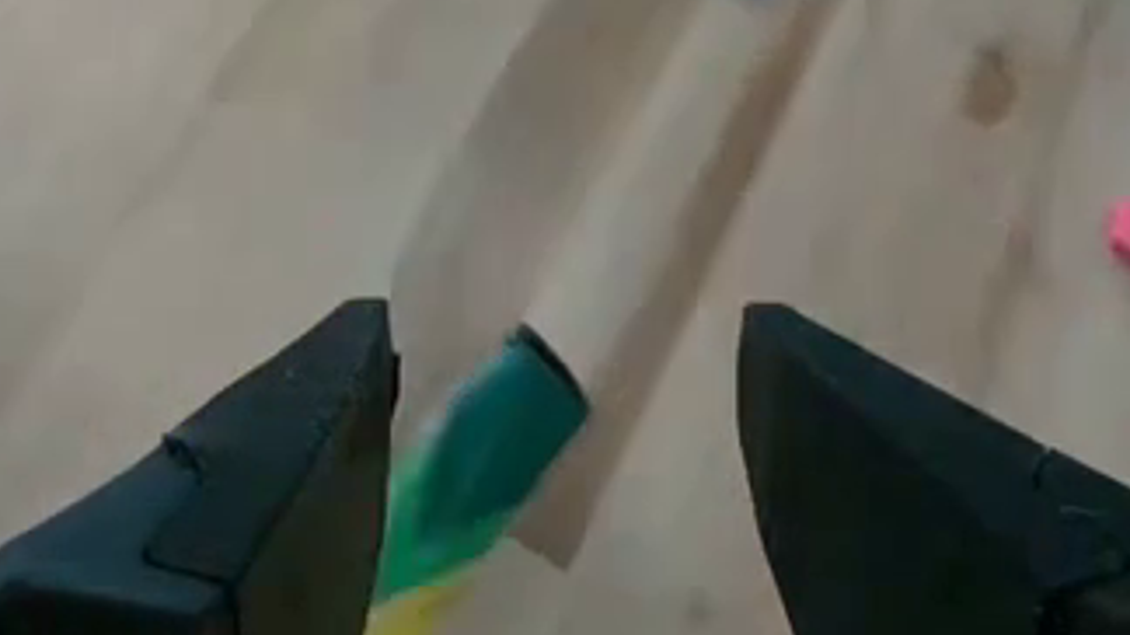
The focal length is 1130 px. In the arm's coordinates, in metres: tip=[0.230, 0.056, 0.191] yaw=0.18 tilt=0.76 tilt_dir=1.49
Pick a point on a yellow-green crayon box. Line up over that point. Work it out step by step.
Yellow-green crayon box: pixel (472, 504)
Going straight down, the gripper lands at: (329, 526)
Offset right in the image: about 0.022 m
Offset up in the image: about 0.000 m
Image right, in the arm's axes = (cos(yaw), sin(yaw)) = (cos(0.18), sin(0.18)) = (0.984, 0.179)
Image up, in the arm's axes = (-sin(yaw), cos(yaw)) = (-0.179, 0.984)
Move = offset right * image right + offset up * image up = 0.022 * (0.984, 0.179) + 0.000 * (-0.179, 0.984) = (0.022, 0.004) m
Goal = tip + move = (0.230, 0.056) + (0.022, 0.004) = (0.252, 0.060) m
Distance to move = sqrt(0.022^2 + 0.004^2) = 0.022 m
Lined up before the move (within 0.02 m)? 0.022 >= 0.02, so no
